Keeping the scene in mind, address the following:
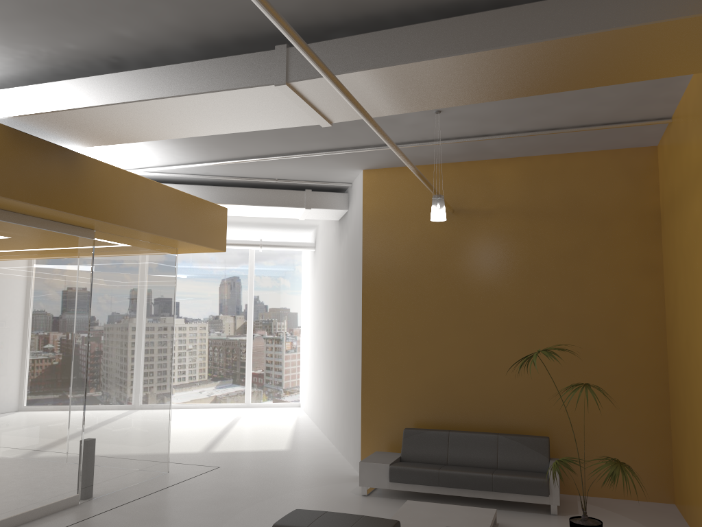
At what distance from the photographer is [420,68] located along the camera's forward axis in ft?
15.1

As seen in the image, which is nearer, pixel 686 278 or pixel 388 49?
pixel 388 49

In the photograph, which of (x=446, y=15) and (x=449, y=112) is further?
(x=449, y=112)

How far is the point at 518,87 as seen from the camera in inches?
196

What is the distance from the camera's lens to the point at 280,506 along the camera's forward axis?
283 inches

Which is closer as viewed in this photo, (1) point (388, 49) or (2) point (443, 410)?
(1) point (388, 49)

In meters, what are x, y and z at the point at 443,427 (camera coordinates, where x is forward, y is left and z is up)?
(8.43, -1.28, -2.28)

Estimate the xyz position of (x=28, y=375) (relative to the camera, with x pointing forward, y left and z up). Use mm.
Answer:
(6577, 3489, -1213)

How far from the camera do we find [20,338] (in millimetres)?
6492

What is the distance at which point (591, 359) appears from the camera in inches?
311

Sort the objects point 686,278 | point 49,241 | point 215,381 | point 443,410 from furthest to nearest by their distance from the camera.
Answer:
point 215,381 → point 443,410 → point 49,241 → point 686,278

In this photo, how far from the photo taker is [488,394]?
8.28 m

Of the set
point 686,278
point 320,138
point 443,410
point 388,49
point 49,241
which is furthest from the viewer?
point 443,410

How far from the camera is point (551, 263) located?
8199 mm

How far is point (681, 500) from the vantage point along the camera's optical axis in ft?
22.9

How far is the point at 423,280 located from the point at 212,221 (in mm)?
3294

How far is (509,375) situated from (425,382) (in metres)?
1.17

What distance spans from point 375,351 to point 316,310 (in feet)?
17.1

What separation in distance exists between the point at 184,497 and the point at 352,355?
3.29 metres

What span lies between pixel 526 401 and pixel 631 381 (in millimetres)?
1327

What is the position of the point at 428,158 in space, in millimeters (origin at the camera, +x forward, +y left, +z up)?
(8586, -1089, 1486)

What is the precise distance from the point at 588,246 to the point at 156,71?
5769 mm

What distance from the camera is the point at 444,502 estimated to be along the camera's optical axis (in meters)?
7.41
